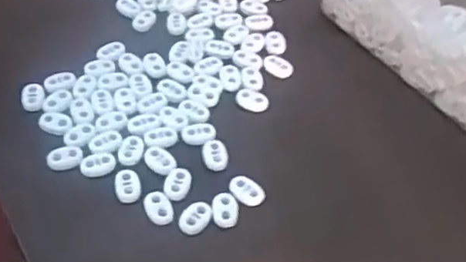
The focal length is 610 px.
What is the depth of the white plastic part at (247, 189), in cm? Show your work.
Edges: (233, 177), (260, 204)
True size ≈ 2.3 cm
Size in the image = sqrt((260 - 233)^2 + (204 - 177)^2) = 38 px
Depth = focal length * true size / size in the image = 610 * 2.3 / 38 = 36.9 cm
